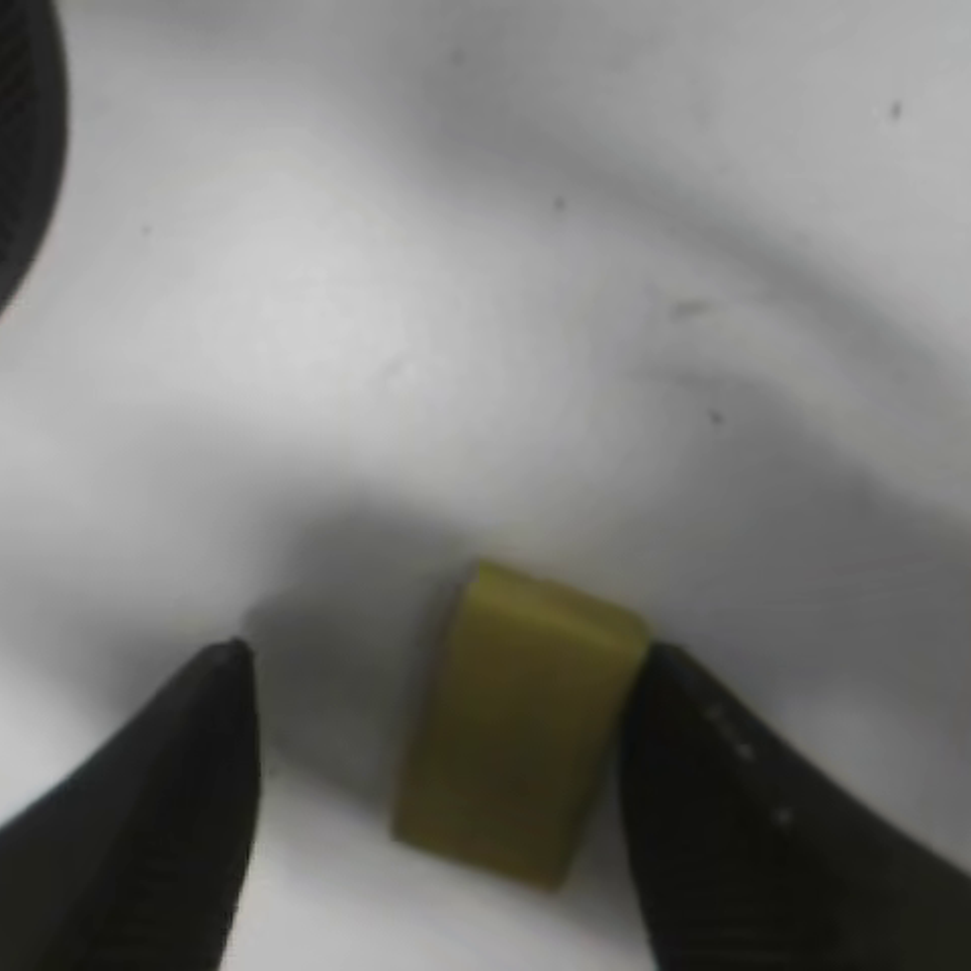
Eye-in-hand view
real length of the yellow eraser located at (516, 739) ... 0.04 m
the yellow eraser located at (516, 739) measured width ... 0.02 m
